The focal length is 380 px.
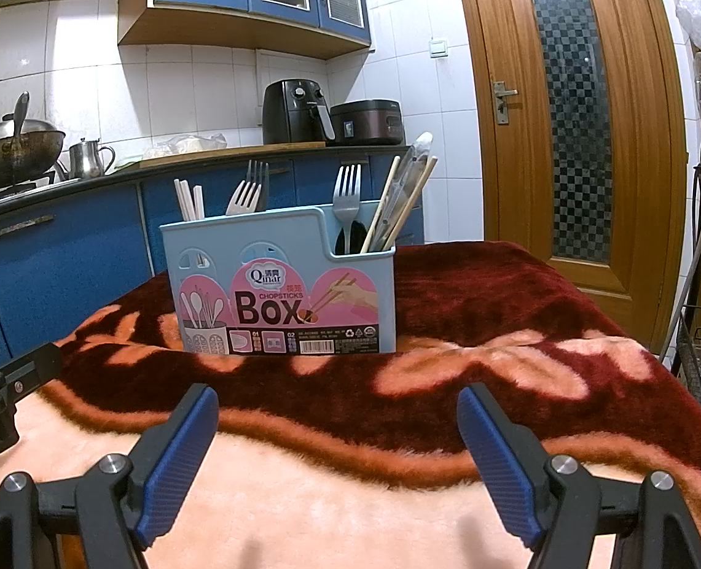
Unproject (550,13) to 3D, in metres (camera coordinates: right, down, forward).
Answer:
(0.791, -1.058, 1.030)

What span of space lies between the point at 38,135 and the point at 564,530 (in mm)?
1002

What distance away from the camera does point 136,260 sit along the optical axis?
0.728 meters

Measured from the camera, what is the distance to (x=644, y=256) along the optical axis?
1.114m

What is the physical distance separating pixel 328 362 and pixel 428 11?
1688 mm

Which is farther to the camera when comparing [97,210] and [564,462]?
[97,210]

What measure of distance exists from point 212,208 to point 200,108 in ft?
2.254

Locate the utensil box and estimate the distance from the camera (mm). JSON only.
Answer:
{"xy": [283, 286], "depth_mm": 273}

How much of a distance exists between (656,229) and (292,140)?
4.615 feet

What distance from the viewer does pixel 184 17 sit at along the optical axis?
35.44 inches

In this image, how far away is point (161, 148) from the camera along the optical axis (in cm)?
93.5

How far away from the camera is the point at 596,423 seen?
16.5cm

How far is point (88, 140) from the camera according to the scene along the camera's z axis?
95.4 cm

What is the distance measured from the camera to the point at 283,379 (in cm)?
24.7

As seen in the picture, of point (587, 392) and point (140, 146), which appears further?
point (140, 146)

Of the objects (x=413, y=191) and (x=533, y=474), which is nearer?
(x=533, y=474)

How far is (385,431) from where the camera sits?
0.190 meters

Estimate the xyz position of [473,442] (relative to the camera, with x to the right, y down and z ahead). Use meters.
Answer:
(0.036, 0.046, 0.099)
